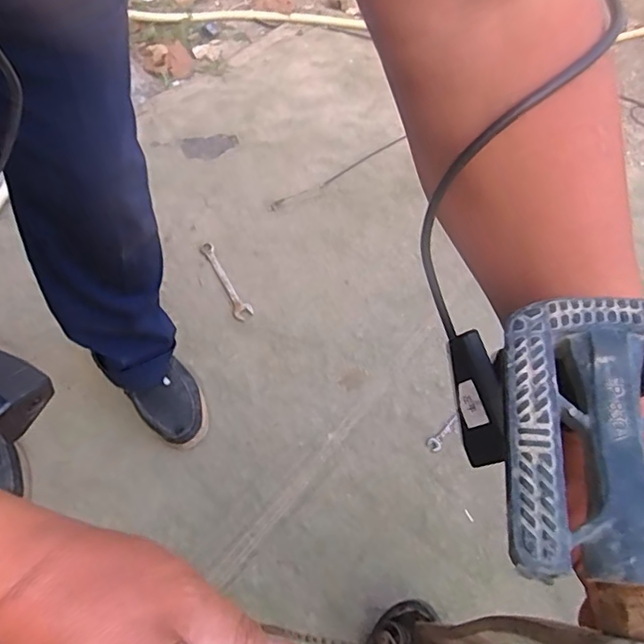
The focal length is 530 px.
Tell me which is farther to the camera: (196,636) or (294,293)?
(294,293)

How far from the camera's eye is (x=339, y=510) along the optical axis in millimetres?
818

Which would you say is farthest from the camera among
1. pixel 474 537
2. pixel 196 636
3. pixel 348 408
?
pixel 348 408

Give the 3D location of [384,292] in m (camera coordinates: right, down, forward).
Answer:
(0.123, -0.059, 1.043)

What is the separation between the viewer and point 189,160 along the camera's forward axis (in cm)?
118.7

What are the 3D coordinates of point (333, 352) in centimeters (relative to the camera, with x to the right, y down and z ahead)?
(2.0, 5.6, 96.5)

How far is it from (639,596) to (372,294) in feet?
2.942

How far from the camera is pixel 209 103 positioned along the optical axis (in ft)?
4.258

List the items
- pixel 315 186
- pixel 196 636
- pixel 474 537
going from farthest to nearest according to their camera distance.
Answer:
1. pixel 315 186
2. pixel 474 537
3. pixel 196 636

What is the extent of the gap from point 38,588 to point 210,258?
89.4 cm

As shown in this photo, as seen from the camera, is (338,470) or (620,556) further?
(338,470)

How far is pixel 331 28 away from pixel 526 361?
61.25 inches

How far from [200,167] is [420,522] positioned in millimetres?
860

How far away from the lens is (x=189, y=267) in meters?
1.044

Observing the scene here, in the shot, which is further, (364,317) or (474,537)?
(364,317)

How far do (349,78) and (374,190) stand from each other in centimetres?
38.9

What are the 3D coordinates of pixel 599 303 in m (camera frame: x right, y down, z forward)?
(0.102, -0.007, 0.194)

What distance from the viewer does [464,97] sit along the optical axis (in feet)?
0.769

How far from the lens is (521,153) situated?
9.32 inches

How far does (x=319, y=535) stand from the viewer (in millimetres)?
796

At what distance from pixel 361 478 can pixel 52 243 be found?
0.557 meters

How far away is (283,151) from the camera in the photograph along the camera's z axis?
122.7cm

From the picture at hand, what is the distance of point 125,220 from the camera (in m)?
0.572
